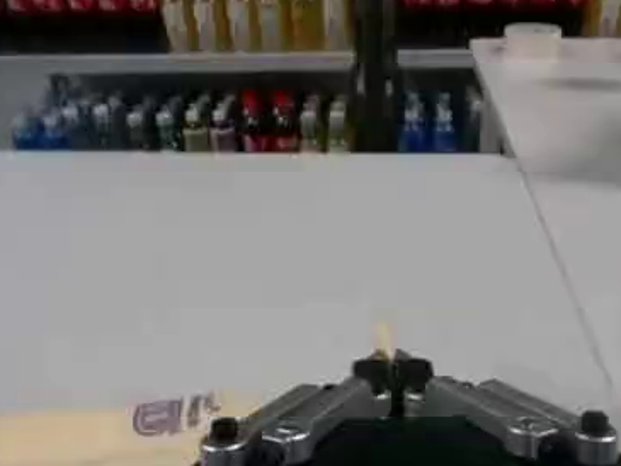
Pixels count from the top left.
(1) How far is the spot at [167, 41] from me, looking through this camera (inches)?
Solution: It's about 54.7 in away.
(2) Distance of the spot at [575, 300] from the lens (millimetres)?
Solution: 379 mm or so.
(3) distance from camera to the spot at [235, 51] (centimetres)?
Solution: 135.5 cm from the camera.
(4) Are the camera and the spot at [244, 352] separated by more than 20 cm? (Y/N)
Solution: Y
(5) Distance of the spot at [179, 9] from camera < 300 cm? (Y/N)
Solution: Y
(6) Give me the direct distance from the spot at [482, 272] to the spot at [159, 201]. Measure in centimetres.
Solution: It comes to 30.9 cm.
